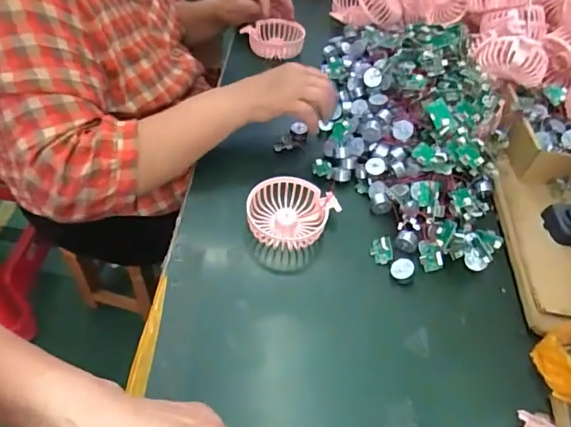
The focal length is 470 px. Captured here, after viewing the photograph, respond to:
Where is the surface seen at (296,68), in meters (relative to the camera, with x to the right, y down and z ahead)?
(0.013, -0.177, 0.570)

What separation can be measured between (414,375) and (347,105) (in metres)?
0.355

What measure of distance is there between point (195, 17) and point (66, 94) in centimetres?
39.0

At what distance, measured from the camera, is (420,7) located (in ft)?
2.549

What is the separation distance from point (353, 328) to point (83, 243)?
21.28 inches

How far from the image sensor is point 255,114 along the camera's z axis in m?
0.549

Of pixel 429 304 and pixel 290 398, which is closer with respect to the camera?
pixel 290 398

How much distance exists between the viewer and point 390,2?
2.643 ft

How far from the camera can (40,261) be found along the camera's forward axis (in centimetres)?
122.7

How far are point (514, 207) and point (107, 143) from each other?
48.0 cm

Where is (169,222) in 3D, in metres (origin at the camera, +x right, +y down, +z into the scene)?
(-0.194, 0.015, 0.779)

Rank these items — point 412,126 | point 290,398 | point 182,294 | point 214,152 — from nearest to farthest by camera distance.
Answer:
1. point 290,398
2. point 182,294
3. point 412,126
4. point 214,152

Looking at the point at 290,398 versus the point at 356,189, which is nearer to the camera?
the point at 290,398

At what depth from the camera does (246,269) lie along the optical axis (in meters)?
0.494

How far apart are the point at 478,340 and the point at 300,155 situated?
0.300 meters

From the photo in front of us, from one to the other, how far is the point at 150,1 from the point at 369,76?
395 mm

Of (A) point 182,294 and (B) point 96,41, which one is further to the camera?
(B) point 96,41

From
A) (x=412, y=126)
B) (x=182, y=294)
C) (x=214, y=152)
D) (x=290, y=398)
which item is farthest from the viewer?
(x=214, y=152)

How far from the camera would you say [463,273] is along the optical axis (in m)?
0.512

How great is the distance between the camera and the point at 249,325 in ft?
1.506

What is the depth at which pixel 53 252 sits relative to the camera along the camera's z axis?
1.226 meters

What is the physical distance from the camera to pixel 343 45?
0.755 metres

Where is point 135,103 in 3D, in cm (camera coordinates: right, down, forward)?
(-20.9, -15.4, 65.1)
